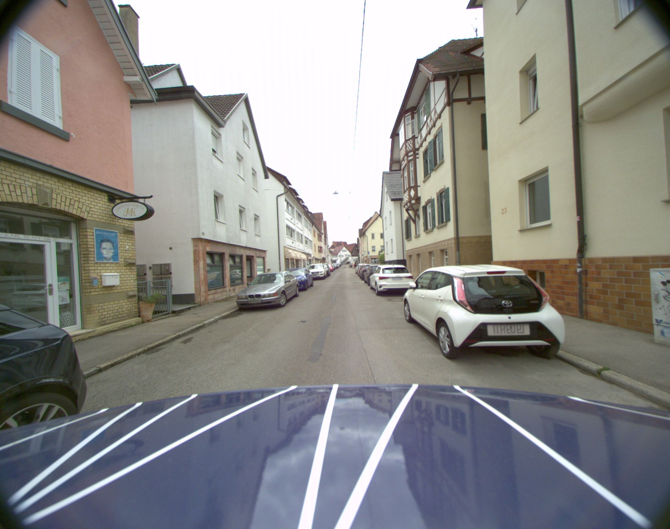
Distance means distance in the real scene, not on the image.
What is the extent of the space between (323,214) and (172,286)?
58.3 metres

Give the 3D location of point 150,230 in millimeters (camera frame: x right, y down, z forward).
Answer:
(-7877, -1555, 9994)

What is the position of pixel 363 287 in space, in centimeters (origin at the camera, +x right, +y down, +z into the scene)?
(186, 135, 1591)

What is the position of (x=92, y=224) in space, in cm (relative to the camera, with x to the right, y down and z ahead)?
(-612, -107, 591)

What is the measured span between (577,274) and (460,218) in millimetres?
6383

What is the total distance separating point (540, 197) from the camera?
24.7 feet

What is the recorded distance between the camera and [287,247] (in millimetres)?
24465

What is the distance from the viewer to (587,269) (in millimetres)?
4873

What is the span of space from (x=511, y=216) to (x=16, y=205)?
11.8m

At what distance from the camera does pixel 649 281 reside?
3.74m

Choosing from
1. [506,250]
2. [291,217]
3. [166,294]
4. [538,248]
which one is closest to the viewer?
[538,248]

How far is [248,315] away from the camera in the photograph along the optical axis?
29.1ft

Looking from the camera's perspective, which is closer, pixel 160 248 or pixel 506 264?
pixel 506 264

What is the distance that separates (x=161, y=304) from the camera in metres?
7.50

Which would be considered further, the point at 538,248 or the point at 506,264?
the point at 506,264

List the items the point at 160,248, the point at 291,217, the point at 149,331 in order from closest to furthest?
the point at 149,331 < the point at 160,248 < the point at 291,217

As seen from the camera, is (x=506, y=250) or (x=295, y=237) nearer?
(x=506, y=250)

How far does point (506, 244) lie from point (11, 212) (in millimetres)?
12139

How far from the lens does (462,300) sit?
3529mm

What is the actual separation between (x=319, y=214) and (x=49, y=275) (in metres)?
60.8

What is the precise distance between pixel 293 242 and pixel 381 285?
713 inches

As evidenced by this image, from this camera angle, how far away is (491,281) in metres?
3.55

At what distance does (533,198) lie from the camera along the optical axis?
6.72 m
